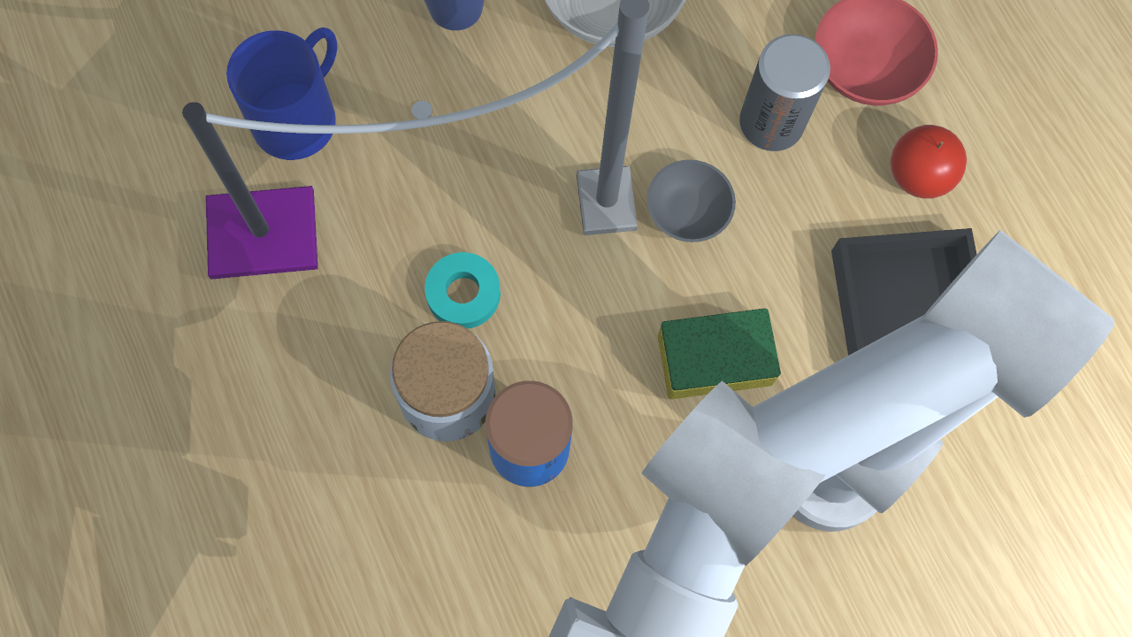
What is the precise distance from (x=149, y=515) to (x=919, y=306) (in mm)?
745

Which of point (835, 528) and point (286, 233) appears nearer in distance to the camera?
point (835, 528)

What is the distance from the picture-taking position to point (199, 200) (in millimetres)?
1232

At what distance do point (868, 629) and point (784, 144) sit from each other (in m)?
0.468

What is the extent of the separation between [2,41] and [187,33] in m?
0.186

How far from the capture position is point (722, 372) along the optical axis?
115.2cm

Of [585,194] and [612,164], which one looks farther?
[585,194]

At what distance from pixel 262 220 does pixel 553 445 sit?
36.0cm

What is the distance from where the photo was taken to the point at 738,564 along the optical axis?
0.754 meters

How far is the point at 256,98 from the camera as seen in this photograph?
125.2cm

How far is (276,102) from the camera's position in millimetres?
1261

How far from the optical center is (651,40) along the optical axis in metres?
1.297

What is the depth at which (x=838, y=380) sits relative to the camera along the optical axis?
29.19 inches

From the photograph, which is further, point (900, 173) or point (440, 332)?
point (900, 173)

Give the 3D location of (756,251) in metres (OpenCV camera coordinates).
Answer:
(0.186, -0.065, 1.231)

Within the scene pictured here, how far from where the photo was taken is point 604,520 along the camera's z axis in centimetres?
114.9

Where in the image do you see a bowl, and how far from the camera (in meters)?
(877, 49), 1.295 meters

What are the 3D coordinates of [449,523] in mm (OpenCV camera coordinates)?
(-106, 186, 1145)
